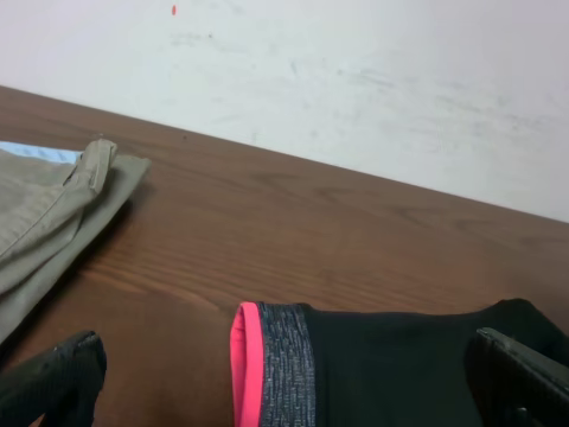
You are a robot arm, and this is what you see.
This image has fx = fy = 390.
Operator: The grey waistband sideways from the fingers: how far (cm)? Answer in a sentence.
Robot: To be in line with the grey waistband, the fingertips should slide 0.6 centimeters left.
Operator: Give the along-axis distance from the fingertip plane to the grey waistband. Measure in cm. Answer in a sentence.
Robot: Along the gripper's pointing direction, the grey waistband lies ahead of the fingertips by 12.5 centimeters.
